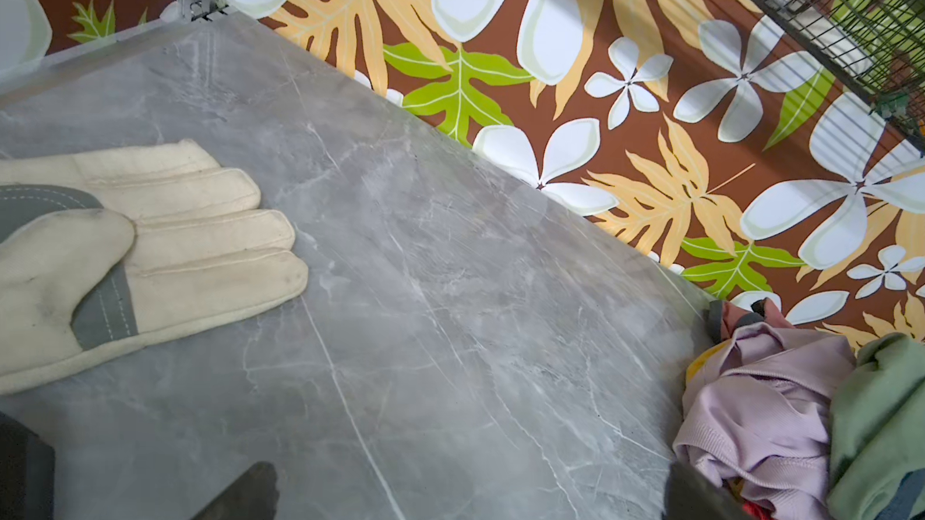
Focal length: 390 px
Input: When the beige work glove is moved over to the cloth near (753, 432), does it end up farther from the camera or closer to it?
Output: farther
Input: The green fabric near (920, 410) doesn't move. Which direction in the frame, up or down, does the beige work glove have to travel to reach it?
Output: down
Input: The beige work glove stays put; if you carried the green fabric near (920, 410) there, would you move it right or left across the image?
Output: left
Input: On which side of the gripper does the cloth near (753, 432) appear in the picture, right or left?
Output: right
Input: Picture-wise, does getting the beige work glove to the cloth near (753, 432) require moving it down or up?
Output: down
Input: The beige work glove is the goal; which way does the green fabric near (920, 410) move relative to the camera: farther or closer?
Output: closer
